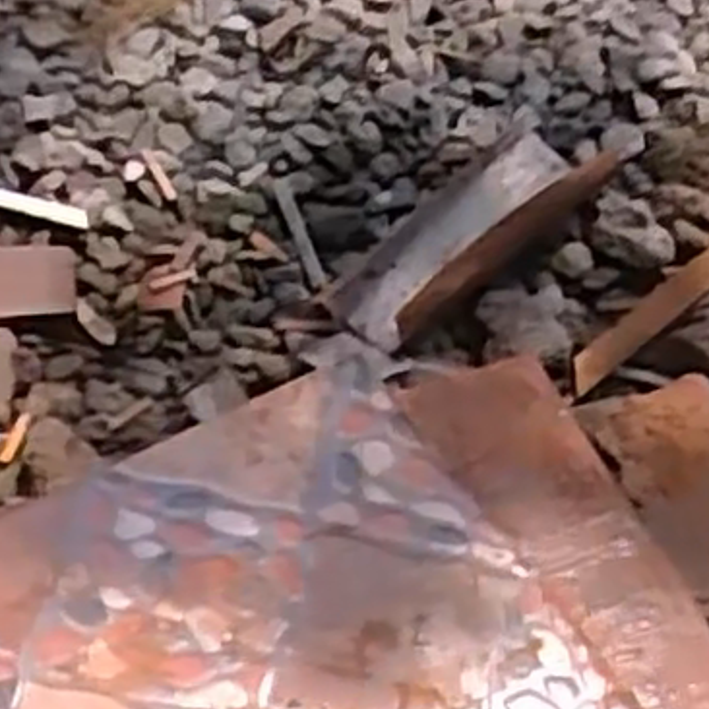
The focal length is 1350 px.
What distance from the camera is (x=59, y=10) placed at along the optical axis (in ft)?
3.128

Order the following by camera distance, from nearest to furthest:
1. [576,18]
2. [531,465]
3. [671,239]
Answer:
[531,465], [671,239], [576,18]

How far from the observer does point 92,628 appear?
59.3cm

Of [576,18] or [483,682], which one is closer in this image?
[483,682]

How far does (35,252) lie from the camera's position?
2.785 feet

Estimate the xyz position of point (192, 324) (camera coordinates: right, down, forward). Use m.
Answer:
(-0.101, -0.018, 0.845)

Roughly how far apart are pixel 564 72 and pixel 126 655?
1.900 feet

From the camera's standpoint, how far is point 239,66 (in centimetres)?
95.4

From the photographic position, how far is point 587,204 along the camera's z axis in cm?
91.0

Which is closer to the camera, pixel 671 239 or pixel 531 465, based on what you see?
pixel 531 465

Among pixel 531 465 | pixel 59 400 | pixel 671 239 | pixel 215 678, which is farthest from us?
pixel 671 239

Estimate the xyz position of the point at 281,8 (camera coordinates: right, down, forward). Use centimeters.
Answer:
(-5.2, -24.0, 97.9)

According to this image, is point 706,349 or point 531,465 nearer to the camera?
point 531,465

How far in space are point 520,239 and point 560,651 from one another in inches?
13.23

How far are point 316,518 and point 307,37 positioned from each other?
446mm

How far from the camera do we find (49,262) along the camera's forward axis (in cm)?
84.9

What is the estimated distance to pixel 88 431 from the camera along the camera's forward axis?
788 mm

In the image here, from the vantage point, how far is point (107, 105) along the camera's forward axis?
920 millimetres

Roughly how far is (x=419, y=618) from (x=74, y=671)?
15.7 centimetres

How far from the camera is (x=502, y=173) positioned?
91.5 centimetres

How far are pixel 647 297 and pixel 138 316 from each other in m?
0.322

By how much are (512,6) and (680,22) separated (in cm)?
12.4

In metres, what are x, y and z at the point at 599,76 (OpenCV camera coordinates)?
(0.173, -0.195, 1.000)
